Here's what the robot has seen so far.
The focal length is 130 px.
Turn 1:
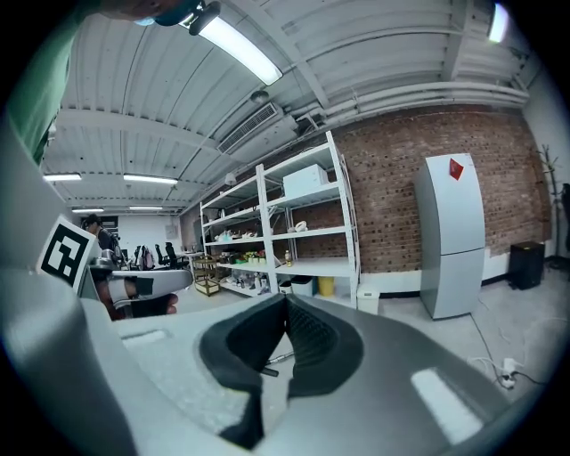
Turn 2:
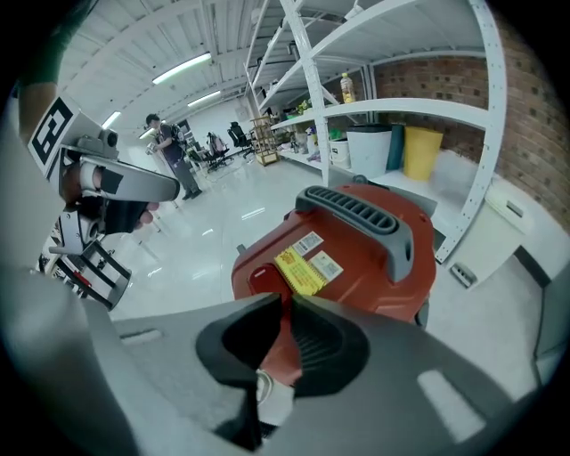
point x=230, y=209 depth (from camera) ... 4 ft
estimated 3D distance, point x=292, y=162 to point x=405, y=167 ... 5 ft
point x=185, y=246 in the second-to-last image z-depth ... 18 ft
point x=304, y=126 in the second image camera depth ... 6 ft
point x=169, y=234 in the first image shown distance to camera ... 17 ft
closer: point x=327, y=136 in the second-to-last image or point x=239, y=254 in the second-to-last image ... point x=327, y=136 in the second-to-last image
